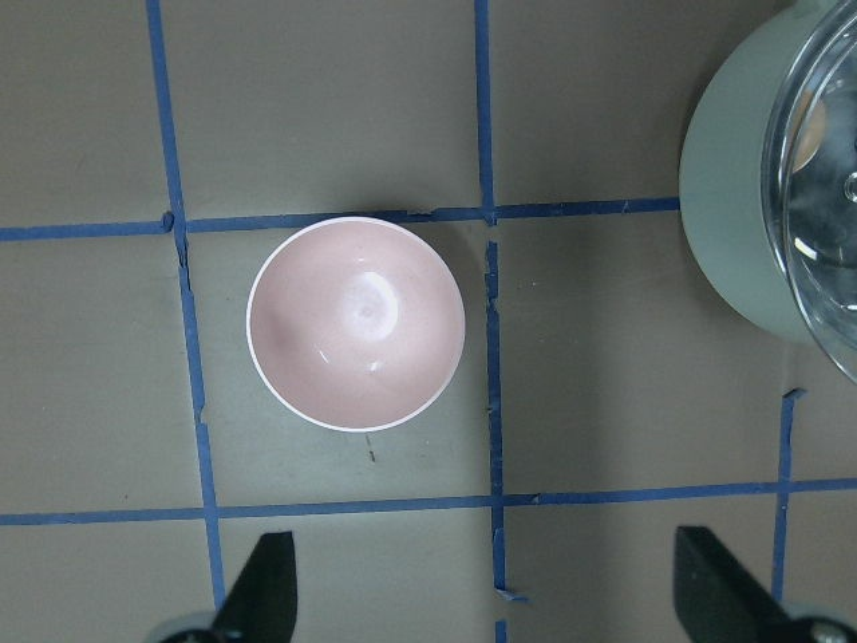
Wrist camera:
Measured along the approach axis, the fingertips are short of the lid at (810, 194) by 29.0 centimetres.
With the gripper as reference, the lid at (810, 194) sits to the right.
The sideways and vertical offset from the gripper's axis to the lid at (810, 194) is 25.0 centimetres to the right and 11.6 centimetres up.
